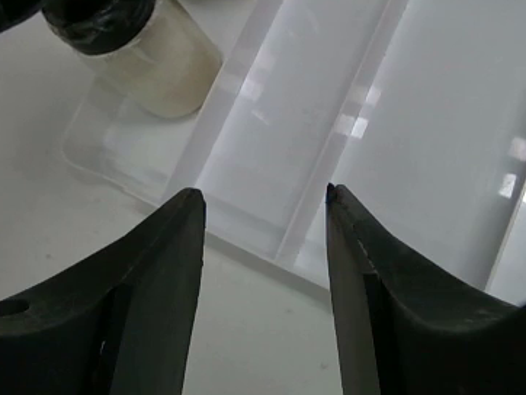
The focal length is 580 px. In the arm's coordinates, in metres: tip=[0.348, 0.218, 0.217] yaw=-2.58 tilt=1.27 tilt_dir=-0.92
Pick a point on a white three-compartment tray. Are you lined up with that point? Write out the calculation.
White three-compartment tray: at (496, 47)
Where the gripper would land if lowered straight down: (370, 280)
Error right in the picture: about 0.083 m
Error up in the picture: about 0.126 m
Picture right, in the arm's axes = (cos(yaw), sin(yaw)) = (cos(-2.58), sin(-2.58)) = (-0.846, -0.533)
Picture up, in the arm's axes = (-sin(yaw), cos(yaw)) = (0.533, -0.846)
Move = error right * picture right + error up * picture up = 0.083 * (-0.846, -0.533) + 0.126 * (0.533, -0.846) = (-0.003, -0.151) m
Goal = tip + move = (0.348, 0.218) + (-0.003, -0.151) = (0.345, 0.067) m
Distance to move = sqrt((-0.003)^2 + (-0.151)^2) = 0.151 m
Lined up (within 0.02 m)? 0.151 >= 0.02, so no
